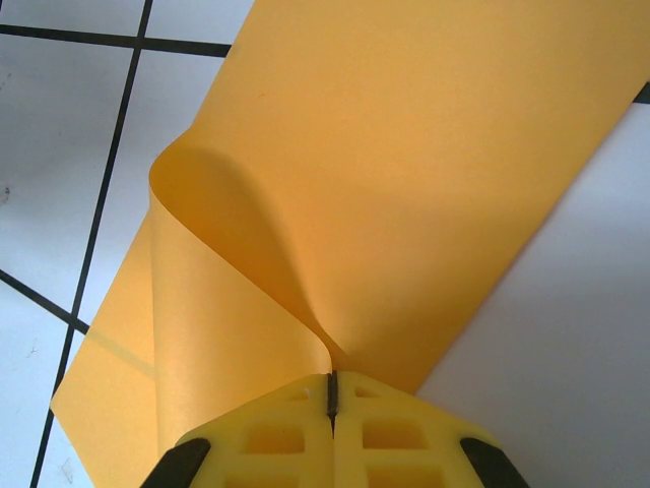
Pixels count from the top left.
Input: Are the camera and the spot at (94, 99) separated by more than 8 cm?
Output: yes
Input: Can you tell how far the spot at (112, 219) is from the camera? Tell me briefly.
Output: Roughly 14 cm.
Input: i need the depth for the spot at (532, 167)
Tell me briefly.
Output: Roughly 8 cm from the viewpoint.
